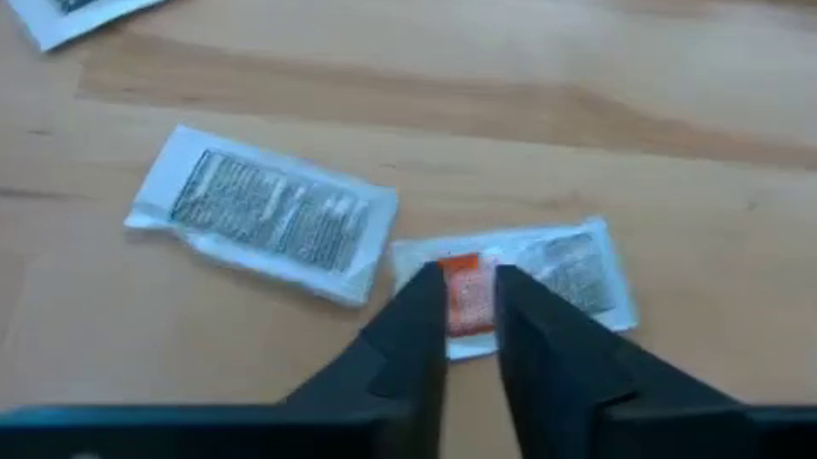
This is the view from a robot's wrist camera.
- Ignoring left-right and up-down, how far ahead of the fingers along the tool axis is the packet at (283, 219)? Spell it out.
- Four centimetres
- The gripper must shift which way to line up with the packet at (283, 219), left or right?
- Left
